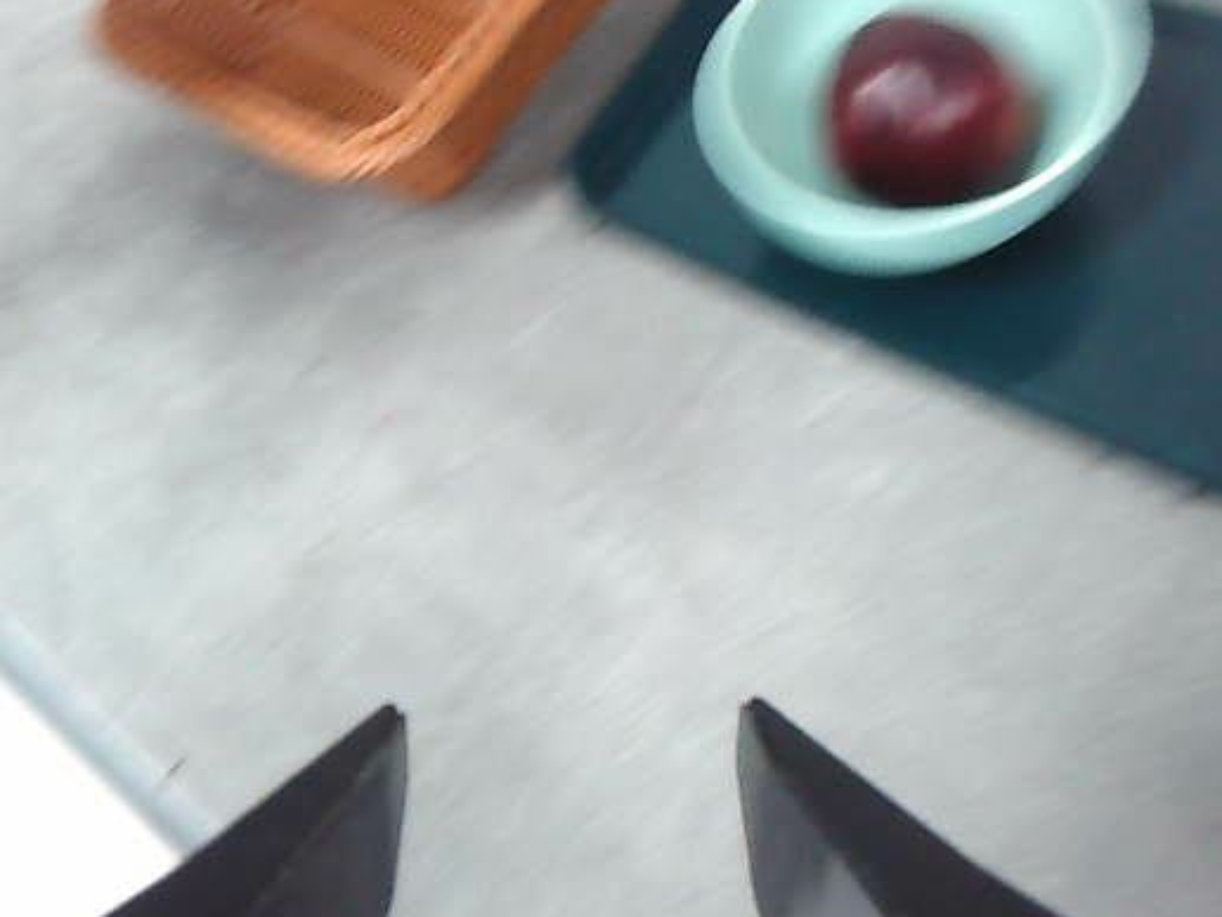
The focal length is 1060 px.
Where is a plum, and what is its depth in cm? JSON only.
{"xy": [927, 109], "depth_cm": 31.4}
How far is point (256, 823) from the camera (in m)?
0.094
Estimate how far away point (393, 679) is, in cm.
35.1
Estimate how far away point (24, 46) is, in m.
0.561
